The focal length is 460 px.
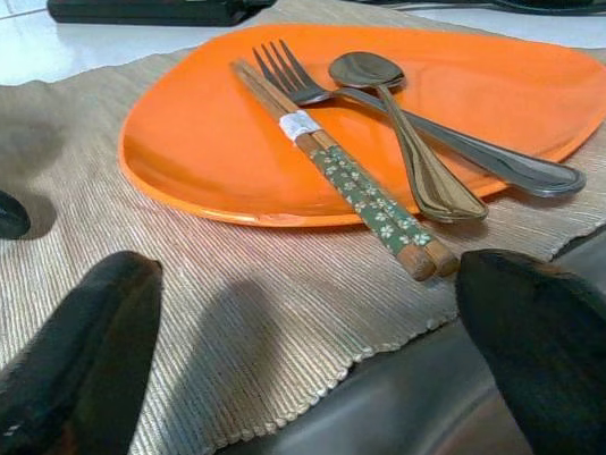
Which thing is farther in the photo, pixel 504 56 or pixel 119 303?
pixel 504 56

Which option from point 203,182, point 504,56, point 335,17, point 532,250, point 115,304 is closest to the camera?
point 115,304

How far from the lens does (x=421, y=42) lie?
0.937 feet

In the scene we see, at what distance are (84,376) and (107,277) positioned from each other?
0.87 inches

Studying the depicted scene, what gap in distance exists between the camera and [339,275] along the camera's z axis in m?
0.140

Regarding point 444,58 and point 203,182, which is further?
point 444,58

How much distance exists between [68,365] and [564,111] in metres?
0.209

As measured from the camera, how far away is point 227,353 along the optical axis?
11.9 cm

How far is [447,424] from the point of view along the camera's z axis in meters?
0.115

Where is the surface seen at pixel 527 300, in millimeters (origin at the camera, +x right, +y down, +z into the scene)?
(38, 12, 80)

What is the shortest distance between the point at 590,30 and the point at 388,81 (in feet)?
0.589

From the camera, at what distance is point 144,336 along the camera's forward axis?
8.3 centimetres

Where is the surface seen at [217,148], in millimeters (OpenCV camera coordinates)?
(-39, -36, 204)

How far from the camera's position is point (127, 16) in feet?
1.469

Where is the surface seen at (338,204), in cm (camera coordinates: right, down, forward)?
(1.2, -0.8, 16.2)

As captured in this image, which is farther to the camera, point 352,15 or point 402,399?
point 352,15

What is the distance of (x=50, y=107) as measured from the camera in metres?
0.273

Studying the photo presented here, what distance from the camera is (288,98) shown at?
0.232 metres

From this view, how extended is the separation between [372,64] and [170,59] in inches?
6.18

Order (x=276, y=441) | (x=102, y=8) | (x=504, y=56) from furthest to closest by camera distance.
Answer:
(x=102, y=8), (x=504, y=56), (x=276, y=441)

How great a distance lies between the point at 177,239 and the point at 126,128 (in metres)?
0.089

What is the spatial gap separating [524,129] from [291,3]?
0.910 ft

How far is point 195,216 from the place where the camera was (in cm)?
17.1
